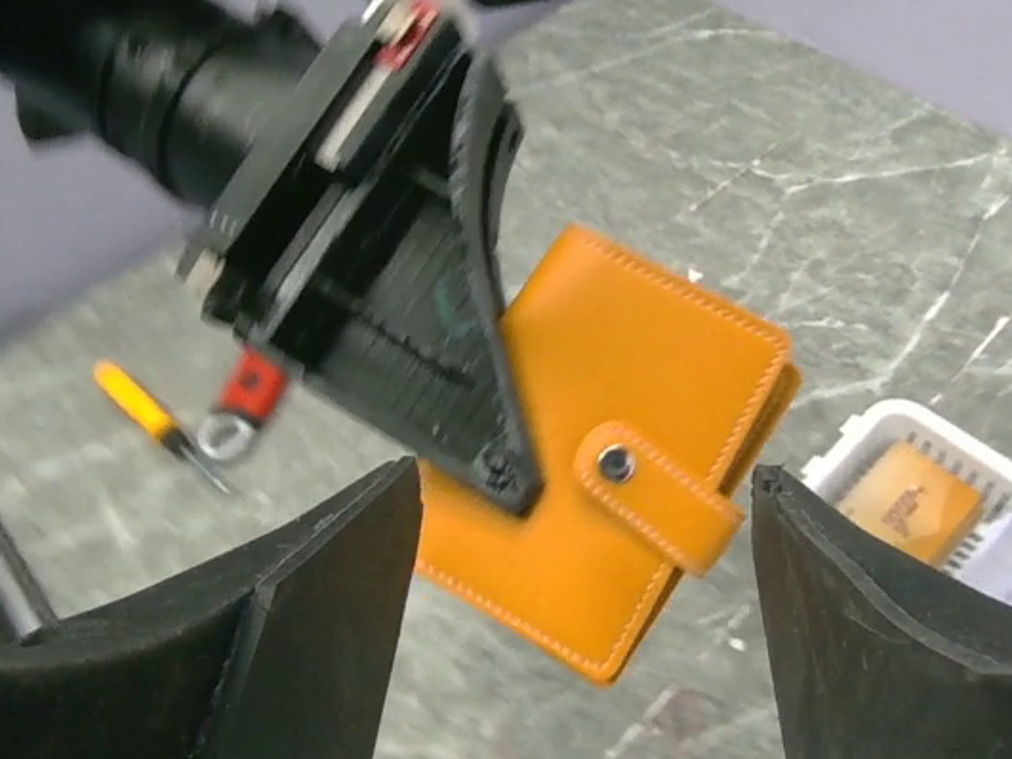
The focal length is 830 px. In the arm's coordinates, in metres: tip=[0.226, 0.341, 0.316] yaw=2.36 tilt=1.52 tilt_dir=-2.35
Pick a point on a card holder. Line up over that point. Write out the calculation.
Card holder: pixel (654, 372)
Going straight down, the gripper lands at: (619, 646)
Error right in the picture: about 0.014 m
Error up in the picture: about 0.061 m
Picture right, in the arm's axes = (cos(yaw), sin(yaw)) = (cos(2.36), sin(2.36)) = (-0.710, 0.704)
Picture up, in the arm's axes = (-sin(yaw), cos(yaw)) = (-0.704, -0.710)
Move = error right * picture right + error up * picture up = 0.014 * (-0.710, 0.704) + 0.061 * (-0.704, -0.710) = (-0.053, -0.033) m
New position = tip + move = (0.226, 0.341) + (-0.053, -0.033) = (0.173, 0.308) m
Length of the move = sqrt((-0.053)^2 + (-0.033)^2) = 0.062 m
Lined up already (within 0.02 m)? 0.062 >= 0.02, so no
